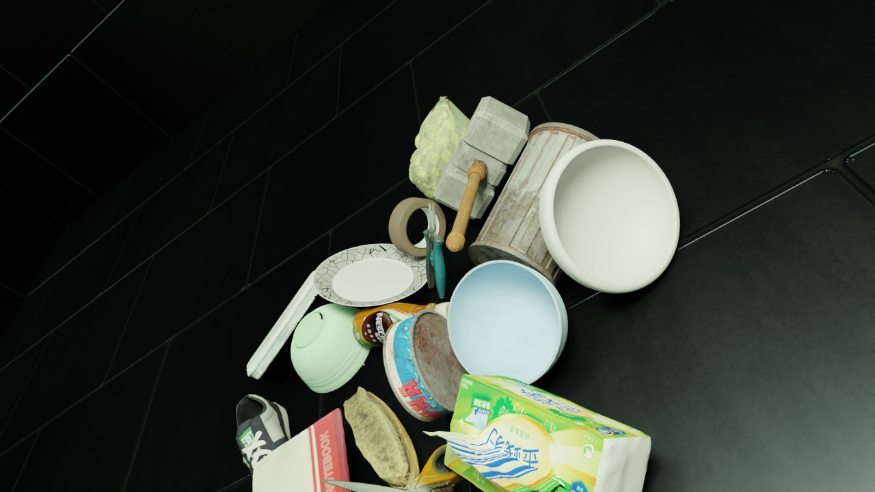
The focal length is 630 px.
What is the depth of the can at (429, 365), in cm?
77.4
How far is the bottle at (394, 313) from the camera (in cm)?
91.7
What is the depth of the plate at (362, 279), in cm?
100.6
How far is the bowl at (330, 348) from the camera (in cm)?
99.9
